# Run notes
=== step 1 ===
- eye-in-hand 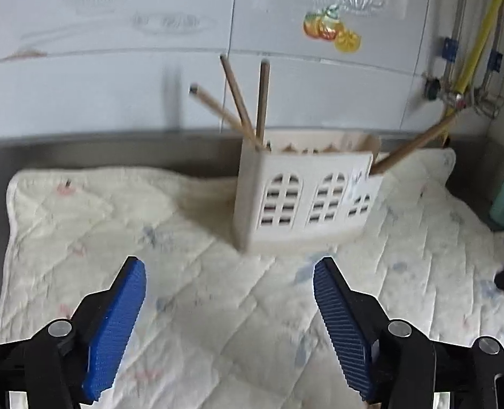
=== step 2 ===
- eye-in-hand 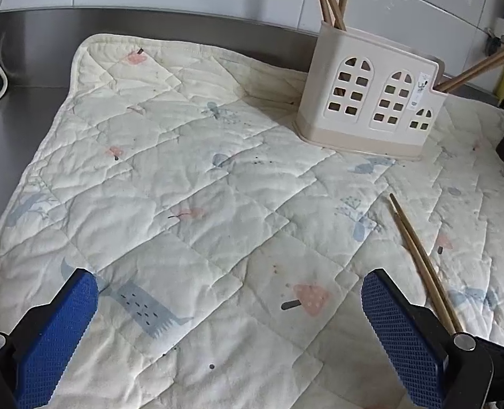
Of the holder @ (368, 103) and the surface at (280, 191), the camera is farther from the holder @ (368, 103).
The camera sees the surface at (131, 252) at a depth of 22cm.
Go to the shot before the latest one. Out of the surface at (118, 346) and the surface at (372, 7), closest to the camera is the surface at (118, 346).
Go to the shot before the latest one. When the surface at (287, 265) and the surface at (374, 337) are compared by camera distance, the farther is the surface at (287, 265).
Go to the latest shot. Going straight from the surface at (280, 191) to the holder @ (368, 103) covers 17cm.
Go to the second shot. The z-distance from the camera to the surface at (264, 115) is 43cm.
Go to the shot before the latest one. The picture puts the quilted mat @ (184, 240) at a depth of 41cm.
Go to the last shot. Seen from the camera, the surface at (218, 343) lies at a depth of 18cm.
